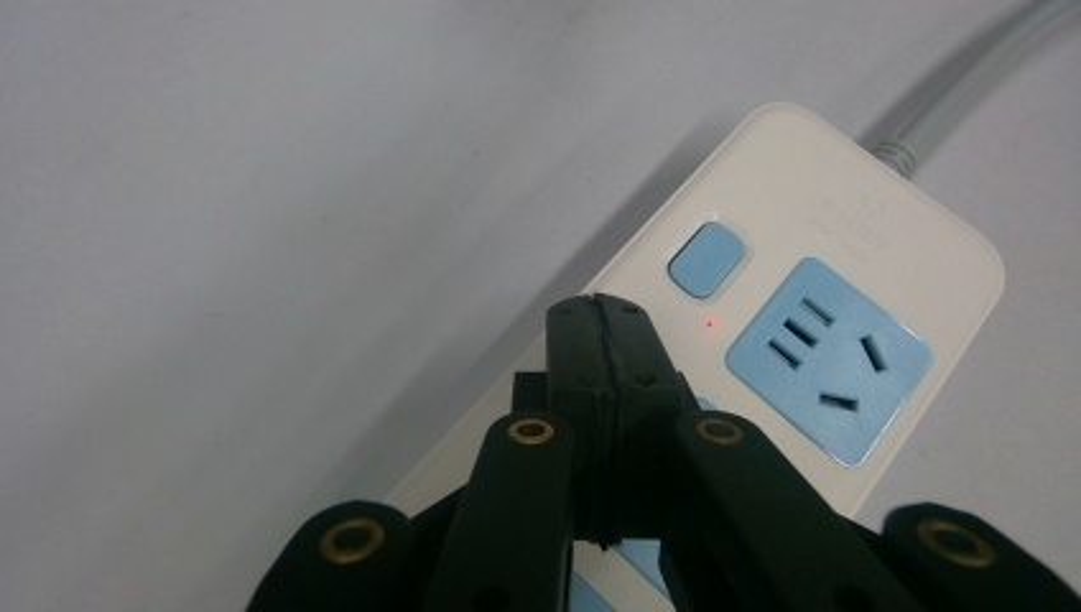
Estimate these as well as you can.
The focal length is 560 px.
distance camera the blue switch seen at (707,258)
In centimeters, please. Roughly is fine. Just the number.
12
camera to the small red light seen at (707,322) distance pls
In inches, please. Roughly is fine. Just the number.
5
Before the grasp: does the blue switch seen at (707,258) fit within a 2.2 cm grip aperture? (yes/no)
yes
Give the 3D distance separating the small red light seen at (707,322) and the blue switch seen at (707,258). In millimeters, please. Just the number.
15
